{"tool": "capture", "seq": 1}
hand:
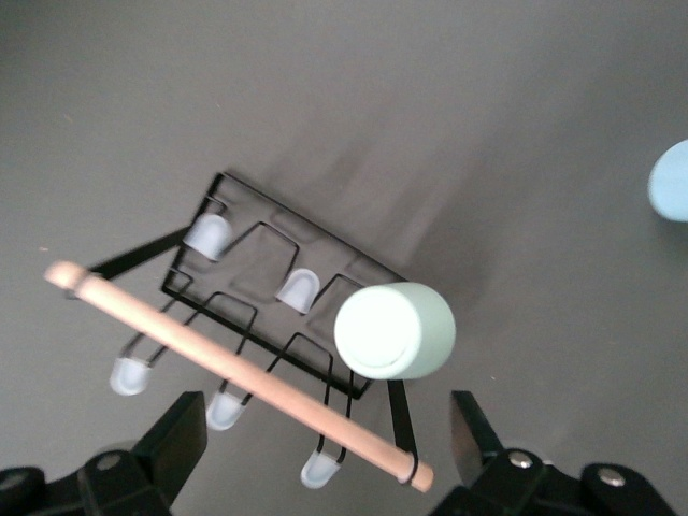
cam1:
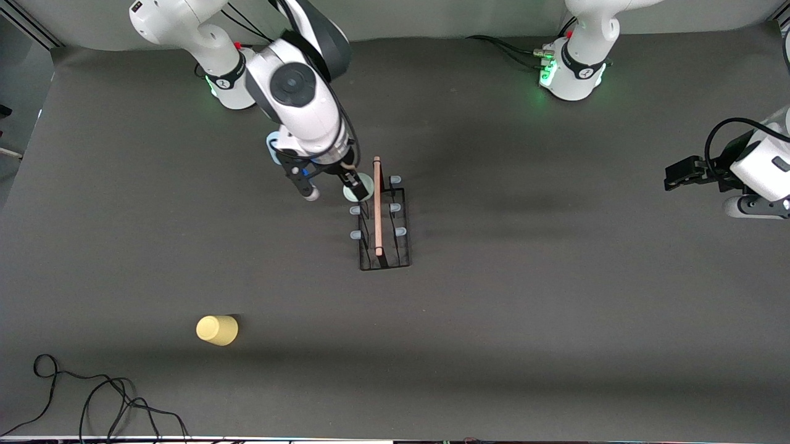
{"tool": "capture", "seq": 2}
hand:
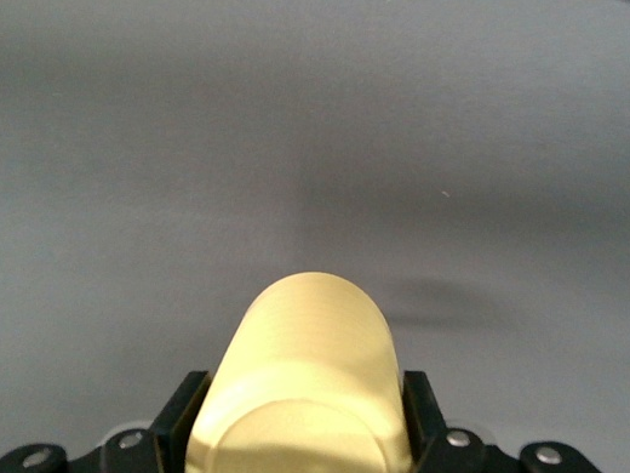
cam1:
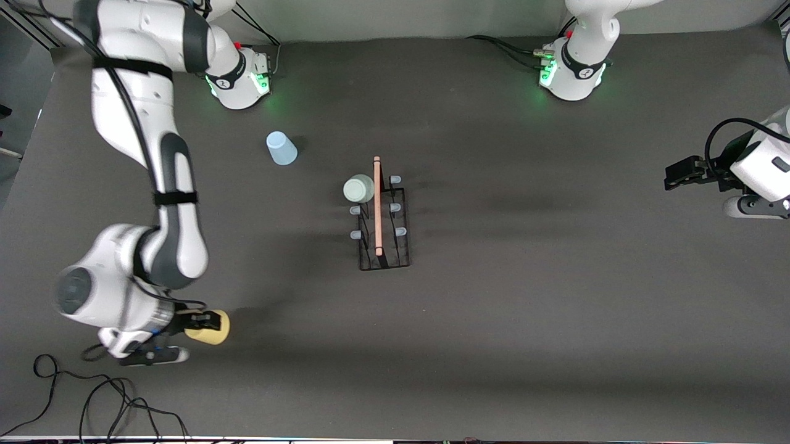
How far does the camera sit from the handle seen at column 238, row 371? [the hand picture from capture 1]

Approx. 23.1 cm.

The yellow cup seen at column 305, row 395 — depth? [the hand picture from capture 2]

Approx. 11.8 cm.

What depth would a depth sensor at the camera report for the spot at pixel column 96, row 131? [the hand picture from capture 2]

Approx. 29.0 cm.

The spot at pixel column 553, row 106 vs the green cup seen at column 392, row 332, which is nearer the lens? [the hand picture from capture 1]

The green cup seen at column 392, row 332.

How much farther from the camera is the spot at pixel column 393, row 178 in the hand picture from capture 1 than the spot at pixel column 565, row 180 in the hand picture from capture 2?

12.2 cm.

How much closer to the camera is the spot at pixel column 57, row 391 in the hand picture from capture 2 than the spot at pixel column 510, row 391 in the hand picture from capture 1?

12.5 cm.

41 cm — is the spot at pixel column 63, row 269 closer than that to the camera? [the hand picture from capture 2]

Yep.

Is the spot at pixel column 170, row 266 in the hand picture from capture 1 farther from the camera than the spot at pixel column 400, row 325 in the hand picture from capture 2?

Yep.

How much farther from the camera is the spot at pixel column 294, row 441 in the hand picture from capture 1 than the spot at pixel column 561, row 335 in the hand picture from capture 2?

17.5 cm.

